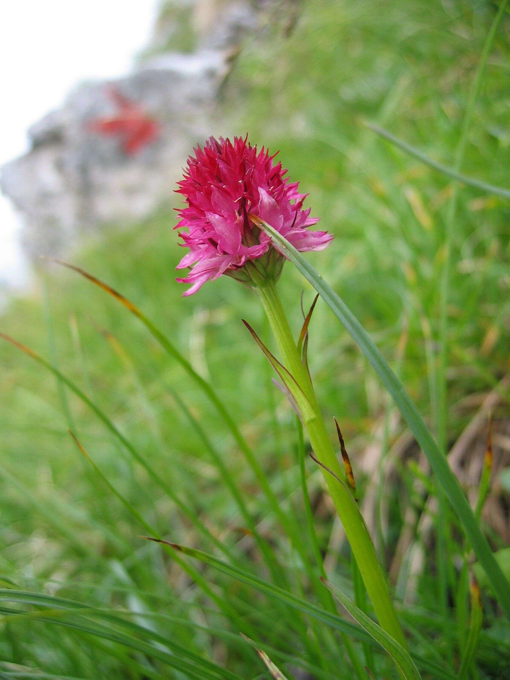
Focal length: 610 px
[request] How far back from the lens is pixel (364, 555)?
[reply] 76 millimeters
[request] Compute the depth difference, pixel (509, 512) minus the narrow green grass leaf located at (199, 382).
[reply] 34 millimeters
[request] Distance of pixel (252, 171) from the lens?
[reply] 76 millimeters
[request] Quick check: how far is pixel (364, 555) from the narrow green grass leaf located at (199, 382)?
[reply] 38 millimeters
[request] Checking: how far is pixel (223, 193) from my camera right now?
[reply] 75 millimeters
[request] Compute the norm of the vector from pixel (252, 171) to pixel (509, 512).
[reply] 99 millimeters
